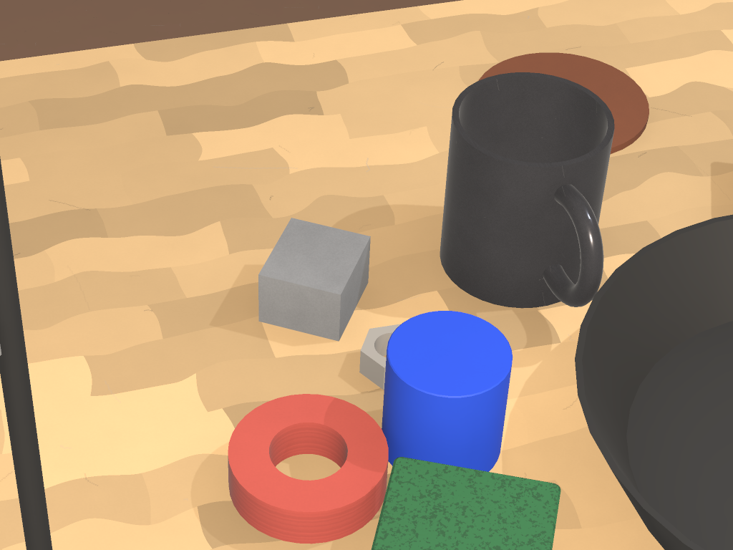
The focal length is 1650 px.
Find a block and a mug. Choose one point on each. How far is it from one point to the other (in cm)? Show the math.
Block: at (313, 278), depth ~ 73.6 cm
Mug: at (526, 203), depth ~ 72.8 cm
Difference in the image plane ~ 10.0 cm
Depth difference = 73.6 - 72.8 = 0.8 cm
Distance = sqrt(difference in the image plane**2 + depth difference**2) = sqrt(10.0**2 + 0.8**2) = 10.0 cm
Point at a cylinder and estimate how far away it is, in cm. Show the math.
Pixel: (447, 390)
Opposite edges: (442, 464), (452, 311)
Span in the image = sqrt((452 - 442)**2 + (464 - 311)**2) = 153 px
Physical span ~ 6.3 cm
Depth = focal length * physical span / span in the image = 1650 * 6.3 / 153 = 67.9 cm
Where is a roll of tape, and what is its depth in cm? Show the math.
Pixel: (303, 500)
Opposite edges: (228, 468), (387, 468)
Span in the image = 387 - 228 = 159 px
Physical span ~ 6.4 cm
Depth = focal length * physical span / span in the image = 1650 * 6.4 / 159 = 66.4 cm
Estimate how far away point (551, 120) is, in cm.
78.1
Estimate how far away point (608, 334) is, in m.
0.709
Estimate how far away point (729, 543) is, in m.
0.661
